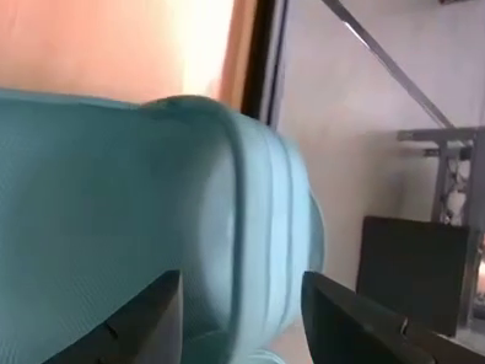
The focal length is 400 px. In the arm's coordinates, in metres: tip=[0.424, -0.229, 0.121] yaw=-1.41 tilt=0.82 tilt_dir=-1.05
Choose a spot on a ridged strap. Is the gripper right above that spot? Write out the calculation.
Ridged strap: at (247, 234)
Spot straight below the gripper: (136, 256)
Gap right in the image ≈ 0.025 m
Gap up in the image ≈ 0.009 m
Image right, in the arm's axes = (cos(yaw), sin(yaw)) = (cos(-1.41), sin(-1.41)) = (0.160, -0.987)
Image up, in the arm's axes = (-sin(yaw), cos(yaw)) = (0.987, 0.160)
Move = gap right · image right + gap up · image up = 0.025 · (0.160, -0.987) + 0.009 · (0.987, 0.160) = (0.013, -0.023) m
Target = tip + move = (0.424, -0.229) + (0.013, -0.023) = (0.437, -0.252) m
Distance to move = √(0.013² + (-0.023)²) = 0.026 m
Lined up (within 0.02 m)? 0.026 ≥ 0.02, so no
